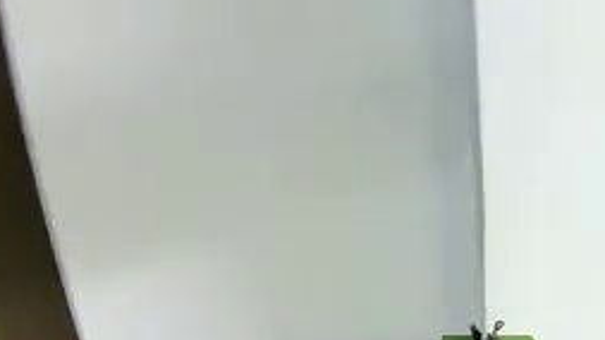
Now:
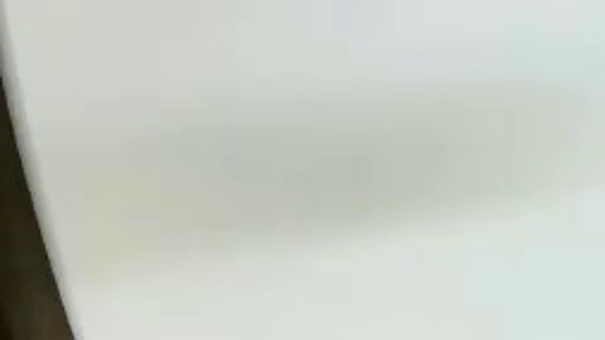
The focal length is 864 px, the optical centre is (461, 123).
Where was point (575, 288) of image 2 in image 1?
[528, 160]
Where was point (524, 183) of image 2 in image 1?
[481, 45]
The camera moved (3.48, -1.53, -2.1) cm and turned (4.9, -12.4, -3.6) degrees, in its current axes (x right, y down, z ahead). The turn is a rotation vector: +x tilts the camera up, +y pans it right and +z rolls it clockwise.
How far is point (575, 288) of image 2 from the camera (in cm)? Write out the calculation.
Same point in image 1: (528, 160)
Lens distortion: small
Corrected for the turn = (528, 160) rotated by (-4.9, 12.4, 3.6) degrees = (719, 248)
Parallax in x = 719 − 575 = 144 px
Pixels from centre = 719 − 461 = 258 px
Depth = (focal length × move right − pixels from centre × move ahead) ÷ parallax = (864 × 3.48 − 258 × (-2.1)) ÷ 144 = (3006.72 − (-541.8)) ÷ 144 = 3548.52 ÷ 144 = 24.6 cm
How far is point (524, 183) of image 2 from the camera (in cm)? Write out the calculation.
Same point in image 1: (481, 45)
Lens distortion: small
Corrected for the turn = (481, 45) rotated by (-4.9, 12.4, 3.6) degrees = (674, 126)
Parallax in x = 674 − 524 = 150 px
Pixels from centre = 674 − 461 = 213 px
Depth = (focal length × move right − pixels from centre × move ahead) ÷ parallax = (864 × 3.48 − 213 × (-2.1)) ÷ 150 = (3006.72 − (-447.3)) ÷ 150 = 3454.02 ÷ 150 = 23.0 cm
